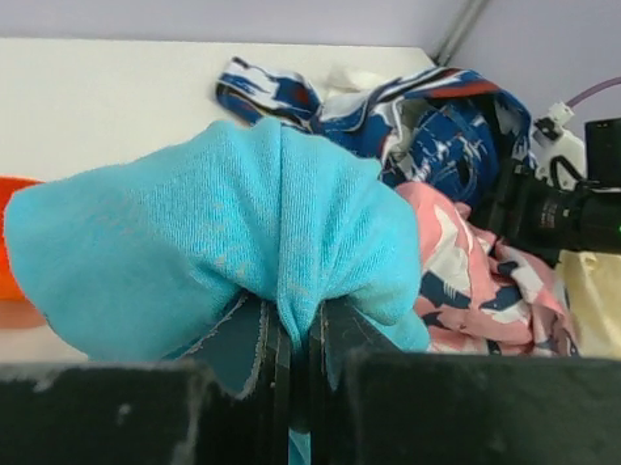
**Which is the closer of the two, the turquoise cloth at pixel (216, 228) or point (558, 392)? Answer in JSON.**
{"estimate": "point (558, 392)"}

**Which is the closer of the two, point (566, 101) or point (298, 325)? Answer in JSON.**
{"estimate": "point (298, 325)"}

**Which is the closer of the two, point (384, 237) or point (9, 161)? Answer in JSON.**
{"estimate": "point (384, 237)"}

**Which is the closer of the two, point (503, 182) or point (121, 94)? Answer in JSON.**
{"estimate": "point (503, 182)"}

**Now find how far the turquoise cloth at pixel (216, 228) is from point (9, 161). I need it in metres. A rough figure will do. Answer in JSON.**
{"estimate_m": 0.48}

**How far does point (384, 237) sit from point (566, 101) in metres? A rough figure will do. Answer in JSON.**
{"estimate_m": 0.78}

